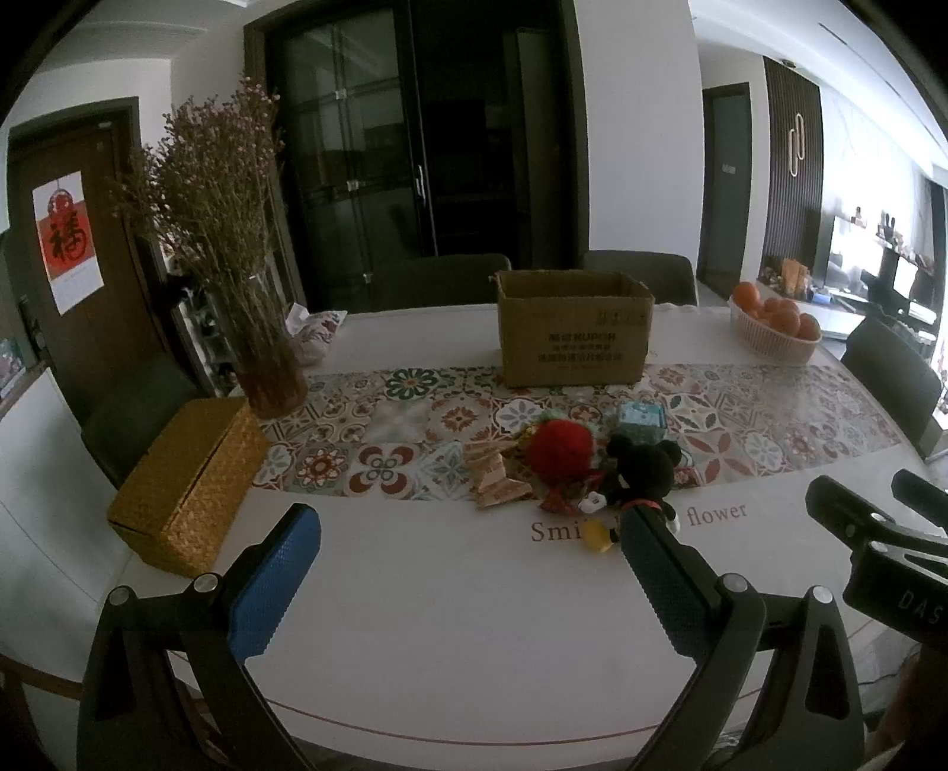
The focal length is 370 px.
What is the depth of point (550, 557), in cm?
34.4
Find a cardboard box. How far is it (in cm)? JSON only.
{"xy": [570, 327], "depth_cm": 50.9}
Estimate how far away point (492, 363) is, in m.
0.657
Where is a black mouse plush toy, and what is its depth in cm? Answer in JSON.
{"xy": [643, 477], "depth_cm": 33.5}
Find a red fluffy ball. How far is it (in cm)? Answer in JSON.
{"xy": [557, 454], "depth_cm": 38.5}
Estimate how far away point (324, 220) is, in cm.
161.7
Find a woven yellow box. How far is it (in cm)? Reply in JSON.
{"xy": [176, 504], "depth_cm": 30.1}
